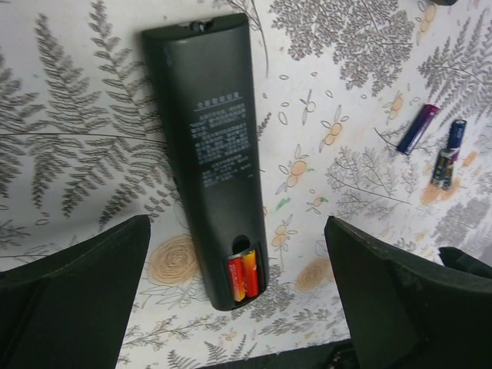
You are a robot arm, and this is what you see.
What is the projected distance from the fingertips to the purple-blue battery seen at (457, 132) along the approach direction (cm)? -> about 13.5 centimeters
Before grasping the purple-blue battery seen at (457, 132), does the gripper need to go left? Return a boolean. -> false
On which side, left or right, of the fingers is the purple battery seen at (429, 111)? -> right
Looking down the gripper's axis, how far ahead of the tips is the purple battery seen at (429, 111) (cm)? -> about 11.7 centimeters
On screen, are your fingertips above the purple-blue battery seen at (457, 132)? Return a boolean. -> false
